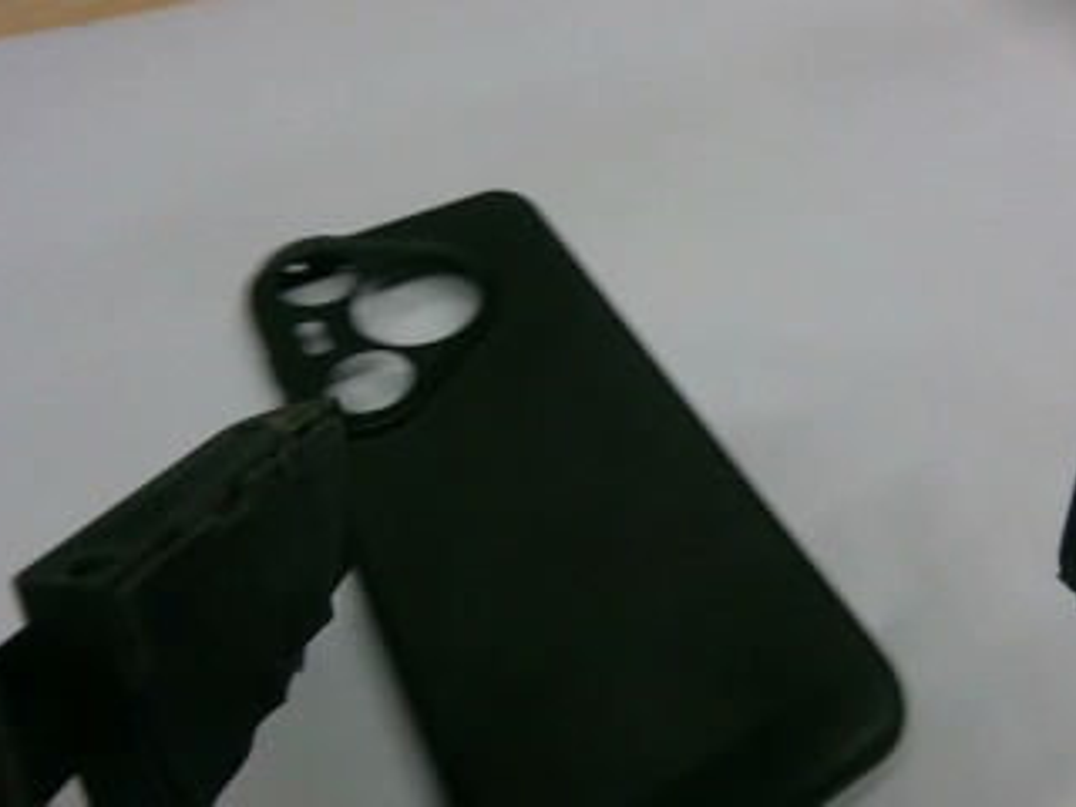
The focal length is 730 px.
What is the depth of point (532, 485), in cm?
14.8
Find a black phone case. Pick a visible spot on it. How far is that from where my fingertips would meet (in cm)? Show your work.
Where the fingertips would meet: at (700, 452), depth ≈ 11.4 cm
Black phone case: at (640, 664), depth ≈ 12.9 cm
Forward = object depth - fingertip depth = 12.9 - 11.4 = 1.5 cm
Right of the fingertips ≈ -0.9 cm
Down from the fingertips ≈ 3.8 cm
Distance = √(forward² + right² + down²) = √(1.5² + (-0.9)² + 3.8²) = 4.2 cm
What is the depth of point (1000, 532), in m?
0.158
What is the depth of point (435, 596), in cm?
13.4
